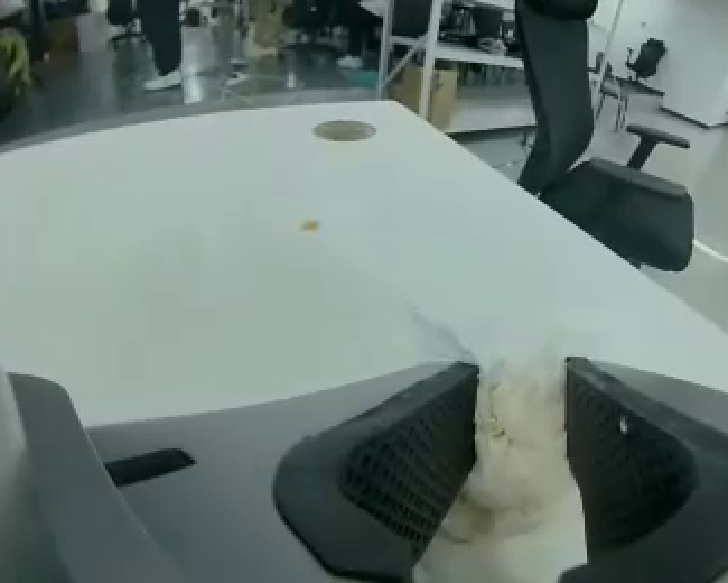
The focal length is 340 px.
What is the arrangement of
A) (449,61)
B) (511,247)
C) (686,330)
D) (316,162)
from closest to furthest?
(686,330), (511,247), (316,162), (449,61)

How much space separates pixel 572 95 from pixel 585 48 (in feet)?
0.848

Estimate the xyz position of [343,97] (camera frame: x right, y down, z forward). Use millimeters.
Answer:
(-226, -1308, 2224)

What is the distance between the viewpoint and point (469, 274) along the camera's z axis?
167 millimetres

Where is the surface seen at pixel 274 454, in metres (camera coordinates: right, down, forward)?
(-0.031, 0.052, 0.117)

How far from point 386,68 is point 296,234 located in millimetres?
2411

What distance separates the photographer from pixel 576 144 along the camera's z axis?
86.9 centimetres

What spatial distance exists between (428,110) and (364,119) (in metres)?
1.790

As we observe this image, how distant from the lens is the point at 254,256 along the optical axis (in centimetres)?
18.5

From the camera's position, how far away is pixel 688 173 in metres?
1.916

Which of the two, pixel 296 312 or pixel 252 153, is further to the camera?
pixel 252 153

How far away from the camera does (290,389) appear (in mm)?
133

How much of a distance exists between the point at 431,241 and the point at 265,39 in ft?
11.489

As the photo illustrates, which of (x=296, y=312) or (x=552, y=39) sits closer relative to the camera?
(x=296, y=312)

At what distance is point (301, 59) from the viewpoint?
2.890 m

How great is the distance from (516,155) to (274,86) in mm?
1765

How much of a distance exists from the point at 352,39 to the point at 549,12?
275.9 centimetres

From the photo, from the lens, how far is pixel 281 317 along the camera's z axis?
157 mm

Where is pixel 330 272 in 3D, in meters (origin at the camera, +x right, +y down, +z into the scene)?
(-0.016, -0.009, 0.174)

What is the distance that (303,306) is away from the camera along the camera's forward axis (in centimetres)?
16.0

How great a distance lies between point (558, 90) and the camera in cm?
70.2

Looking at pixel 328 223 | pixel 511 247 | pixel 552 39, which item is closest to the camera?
pixel 511 247
